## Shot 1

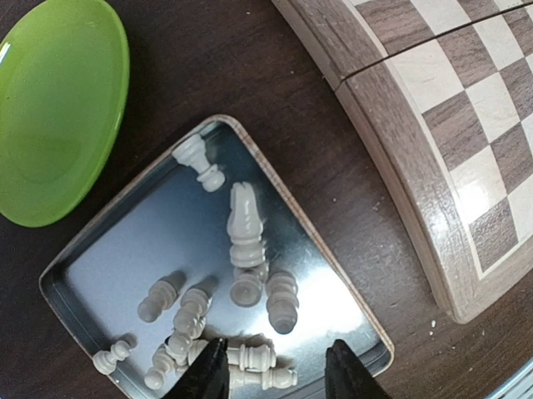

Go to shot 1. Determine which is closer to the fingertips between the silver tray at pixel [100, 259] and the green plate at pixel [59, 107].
the silver tray

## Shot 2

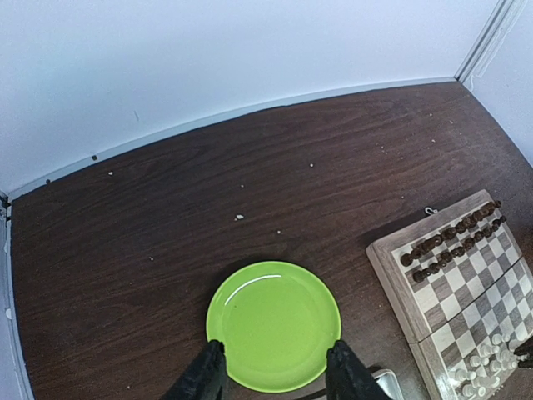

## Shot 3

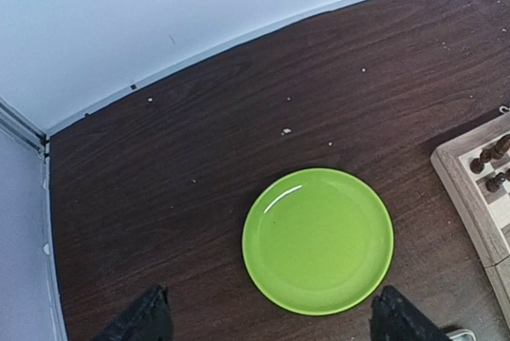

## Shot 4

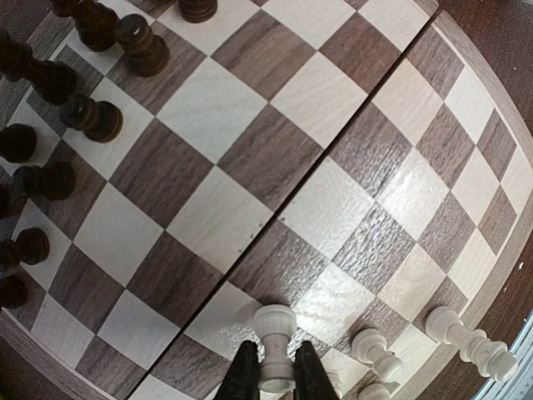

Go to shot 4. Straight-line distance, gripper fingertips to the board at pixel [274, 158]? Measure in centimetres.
7.1 centimeters

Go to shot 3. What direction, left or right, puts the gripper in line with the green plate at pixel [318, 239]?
right

